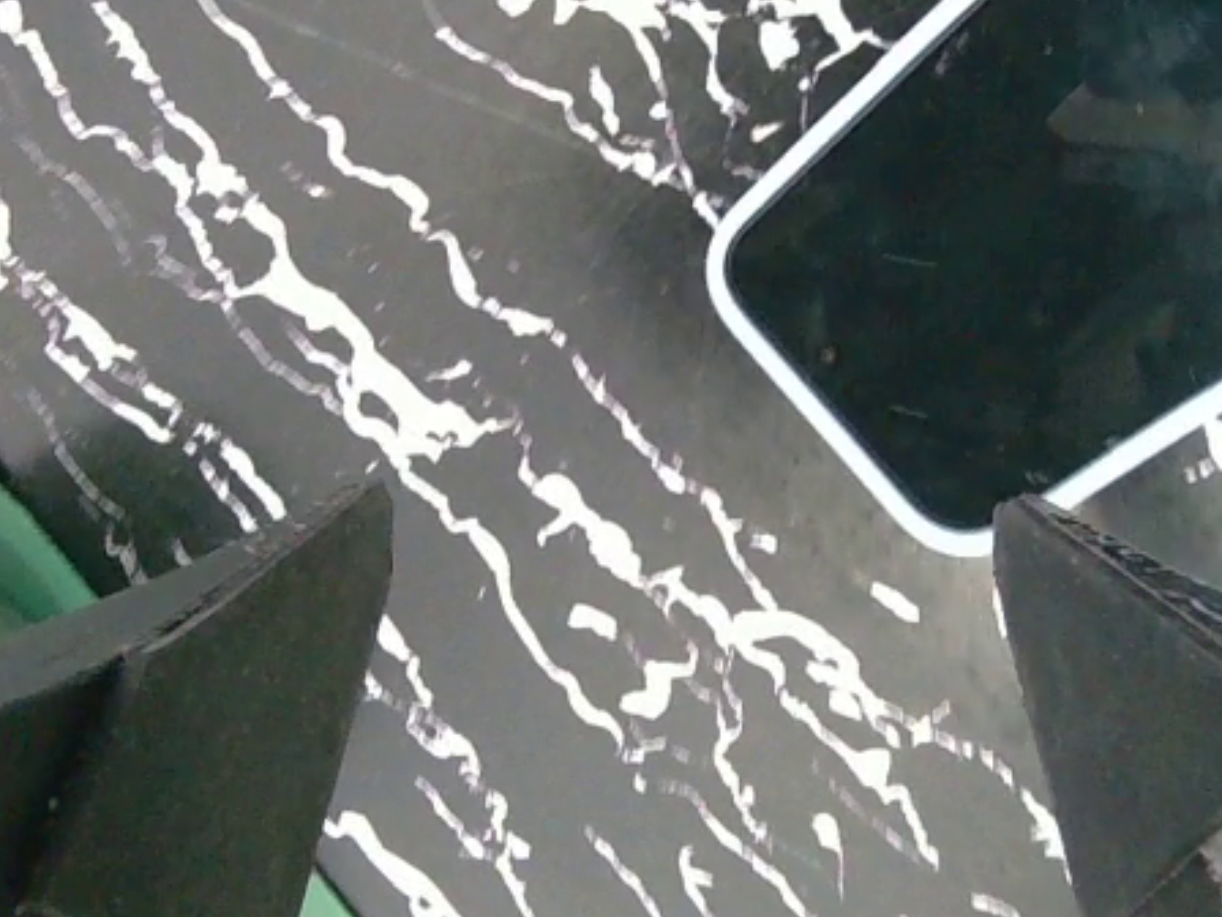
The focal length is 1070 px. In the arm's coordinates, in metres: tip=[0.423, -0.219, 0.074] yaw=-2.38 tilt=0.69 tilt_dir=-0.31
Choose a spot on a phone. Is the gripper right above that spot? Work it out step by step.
Phone: pixel (1185, 135)
Where the gripper would land: (789, 411)
Error right in the image ≈ 0.060 m
Error up in the image ≈ 0.051 m
Image right, in the arm's axes = (cos(yaw), sin(yaw)) = (cos(-2.38), sin(-2.38)) = (-0.724, -0.690)
Image up, in the arm's axes = (-sin(yaw), cos(yaw)) = (0.690, -0.724)
Move = error right * image right + error up * image up = 0.060 * (-0.724, -0.690) + 0.051 * (0.690, -0.724) = (-0.008, -0.078) m
New position = tip + move = (0.423, -0.219) + (-0.008, -0.078) = (0.415, -0.297) m
Distance to move = sqrt((-0.008)^2 + (-0.078)^2) = 0.078 m
Lined up (within 0.02 m)? 0.078 >= 0.02, so no
